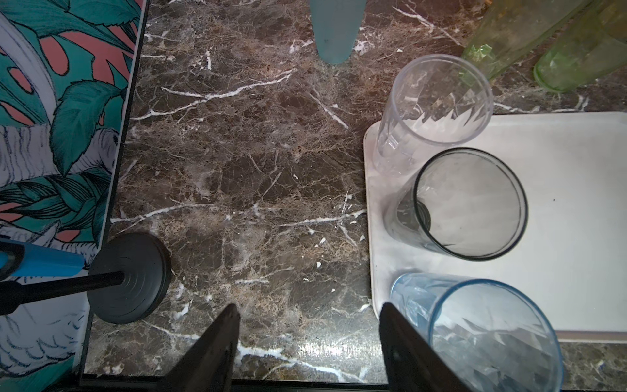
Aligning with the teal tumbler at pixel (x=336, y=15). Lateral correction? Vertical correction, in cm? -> right: 3.8 cm, up: 14.9 cm
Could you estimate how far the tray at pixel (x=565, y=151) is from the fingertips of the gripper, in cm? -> 42.9 cm
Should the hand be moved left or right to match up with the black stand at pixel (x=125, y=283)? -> left
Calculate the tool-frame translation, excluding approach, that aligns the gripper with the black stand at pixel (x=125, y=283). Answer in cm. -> left: 24.3 cm, down: 14.9 cm
